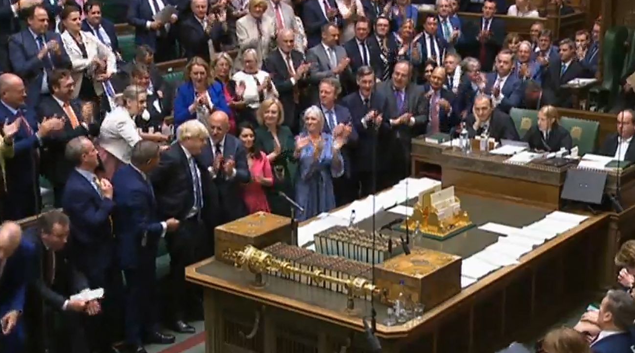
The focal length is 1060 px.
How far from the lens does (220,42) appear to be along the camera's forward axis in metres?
8.59

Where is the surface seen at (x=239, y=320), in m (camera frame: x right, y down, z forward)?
(-0.39, 0.73, 5.36)

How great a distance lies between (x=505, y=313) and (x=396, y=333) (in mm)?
1255

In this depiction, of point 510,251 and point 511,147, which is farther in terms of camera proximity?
point 511,147

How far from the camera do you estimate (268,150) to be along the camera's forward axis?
6714 millimetres

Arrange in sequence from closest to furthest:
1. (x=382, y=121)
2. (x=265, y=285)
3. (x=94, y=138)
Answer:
(x=265, y=285) → (x=94, y=138) → (x=382, y=121)

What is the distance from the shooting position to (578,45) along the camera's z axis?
10.2 meters

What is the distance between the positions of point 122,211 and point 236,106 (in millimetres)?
1890

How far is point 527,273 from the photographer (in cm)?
584

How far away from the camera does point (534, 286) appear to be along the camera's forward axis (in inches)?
235

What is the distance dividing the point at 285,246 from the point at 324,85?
188cm

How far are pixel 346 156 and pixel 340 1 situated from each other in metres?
2.53

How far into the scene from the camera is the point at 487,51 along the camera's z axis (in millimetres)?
10288

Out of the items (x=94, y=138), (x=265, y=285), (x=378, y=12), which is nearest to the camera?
(x=265, y=285)

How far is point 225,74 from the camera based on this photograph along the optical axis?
7239mm

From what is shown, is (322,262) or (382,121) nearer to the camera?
(322,262)

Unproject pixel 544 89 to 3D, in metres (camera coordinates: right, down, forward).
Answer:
(1.86, -0.72, 8.76)

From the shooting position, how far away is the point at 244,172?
6.22 meters

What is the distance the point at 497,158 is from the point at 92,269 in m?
2.76

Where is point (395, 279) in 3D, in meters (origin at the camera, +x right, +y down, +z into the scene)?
(0.36, 0.47, 4.90)

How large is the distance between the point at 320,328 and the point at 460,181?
2238 millimetres

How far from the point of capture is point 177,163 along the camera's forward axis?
5.86 meters
